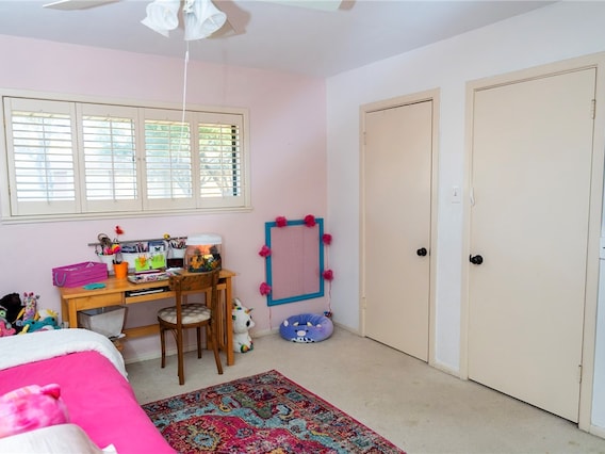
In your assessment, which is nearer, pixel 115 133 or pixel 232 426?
pixel 232 426

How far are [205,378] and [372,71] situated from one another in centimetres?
287

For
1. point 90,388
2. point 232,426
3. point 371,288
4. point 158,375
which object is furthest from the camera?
point 371,288

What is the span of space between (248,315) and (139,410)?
209 cm

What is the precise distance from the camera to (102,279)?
10.7ft

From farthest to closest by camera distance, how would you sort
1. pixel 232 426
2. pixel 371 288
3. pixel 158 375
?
1. pixel 371 288
2. pixel 158 375
3. pixel 232 426

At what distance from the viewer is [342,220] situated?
434 cm

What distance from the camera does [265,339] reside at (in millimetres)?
4117

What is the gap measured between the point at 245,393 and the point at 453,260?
1.76m

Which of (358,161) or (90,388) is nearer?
(90,388)

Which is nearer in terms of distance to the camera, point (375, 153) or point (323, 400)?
point (323, 400)

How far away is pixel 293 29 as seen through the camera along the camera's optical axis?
9.55ft

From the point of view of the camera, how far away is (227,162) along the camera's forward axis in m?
3.92

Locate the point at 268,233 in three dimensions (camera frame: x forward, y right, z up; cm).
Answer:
(418, -32, -7)

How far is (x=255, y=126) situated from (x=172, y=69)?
2.76 ft

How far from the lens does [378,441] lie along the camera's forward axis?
2455 mm

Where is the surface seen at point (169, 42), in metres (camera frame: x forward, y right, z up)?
(3.19, -0.95, 1.33)

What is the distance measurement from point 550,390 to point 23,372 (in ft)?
9.46

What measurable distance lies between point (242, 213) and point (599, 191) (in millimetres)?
2716

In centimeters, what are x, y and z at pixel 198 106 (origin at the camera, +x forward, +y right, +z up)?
(373, -88, 102)

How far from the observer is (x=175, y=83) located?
3.63 metres

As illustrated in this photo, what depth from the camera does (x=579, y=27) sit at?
2444 mm

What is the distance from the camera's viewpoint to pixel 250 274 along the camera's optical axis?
4.12 metres
